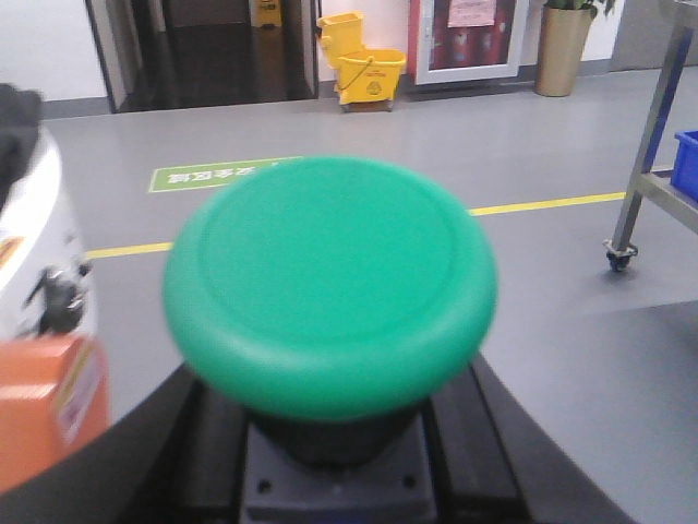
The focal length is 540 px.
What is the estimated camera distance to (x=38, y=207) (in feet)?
2.35

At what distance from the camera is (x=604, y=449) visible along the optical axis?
1.32m

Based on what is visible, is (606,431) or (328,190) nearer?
(328,190)

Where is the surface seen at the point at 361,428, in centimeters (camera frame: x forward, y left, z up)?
(7.9, -0.4, -2.8)

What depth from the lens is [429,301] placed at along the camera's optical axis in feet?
0.23

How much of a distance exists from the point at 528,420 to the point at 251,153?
290.6 centimetres

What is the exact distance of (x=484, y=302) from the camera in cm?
7.0

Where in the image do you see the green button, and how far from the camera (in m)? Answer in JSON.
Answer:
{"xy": [329, 282], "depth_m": 0.073}

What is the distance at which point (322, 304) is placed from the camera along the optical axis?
0.07 meters

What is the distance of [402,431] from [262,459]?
0.078 feet

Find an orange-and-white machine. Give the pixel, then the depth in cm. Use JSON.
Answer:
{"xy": [44, 372], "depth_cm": 49.1}

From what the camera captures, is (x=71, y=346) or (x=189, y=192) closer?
(x=71, y=346)

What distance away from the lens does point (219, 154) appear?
2.93 meters

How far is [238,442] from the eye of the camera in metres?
0.09

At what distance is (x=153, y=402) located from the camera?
93 mm

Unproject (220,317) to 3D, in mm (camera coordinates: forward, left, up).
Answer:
(68, 14, -10)

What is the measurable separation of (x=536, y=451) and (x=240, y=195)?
2.34 inches

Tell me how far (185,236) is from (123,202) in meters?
2.60

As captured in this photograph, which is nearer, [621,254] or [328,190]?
[328,190]
